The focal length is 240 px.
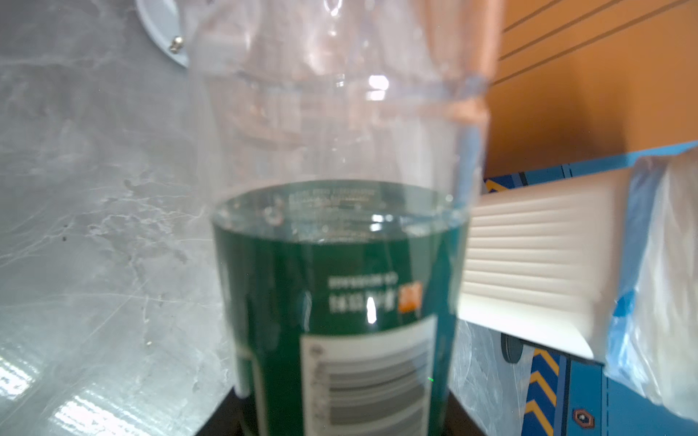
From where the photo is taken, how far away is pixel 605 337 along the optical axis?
24.6 cm

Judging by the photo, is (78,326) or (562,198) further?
(562,198)

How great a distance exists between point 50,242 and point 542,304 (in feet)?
1.516

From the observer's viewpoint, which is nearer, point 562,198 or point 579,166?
point 562,198

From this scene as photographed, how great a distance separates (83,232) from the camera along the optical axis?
17.2 centimetres

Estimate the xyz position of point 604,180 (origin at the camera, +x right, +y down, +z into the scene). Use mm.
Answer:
(309, -36, 287)

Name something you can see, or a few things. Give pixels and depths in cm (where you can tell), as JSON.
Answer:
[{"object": "green label", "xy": [340, 294]}, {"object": "white ribbed bin", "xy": [528, 264], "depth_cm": 31.6}]

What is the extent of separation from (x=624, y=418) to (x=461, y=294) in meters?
0.693

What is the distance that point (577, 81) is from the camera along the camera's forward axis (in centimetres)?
40.8

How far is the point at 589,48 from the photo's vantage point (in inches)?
14.82

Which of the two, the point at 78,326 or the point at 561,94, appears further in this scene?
the point at 561,94

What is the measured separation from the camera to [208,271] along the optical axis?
0.715 feet

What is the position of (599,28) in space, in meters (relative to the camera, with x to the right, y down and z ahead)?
(0.379, -0.253, 0.359)

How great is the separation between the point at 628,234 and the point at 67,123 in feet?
1.617

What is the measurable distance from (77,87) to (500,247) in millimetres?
468

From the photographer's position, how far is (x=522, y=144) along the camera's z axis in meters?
0.515

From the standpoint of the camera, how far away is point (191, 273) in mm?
210

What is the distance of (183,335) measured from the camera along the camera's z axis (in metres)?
0.204
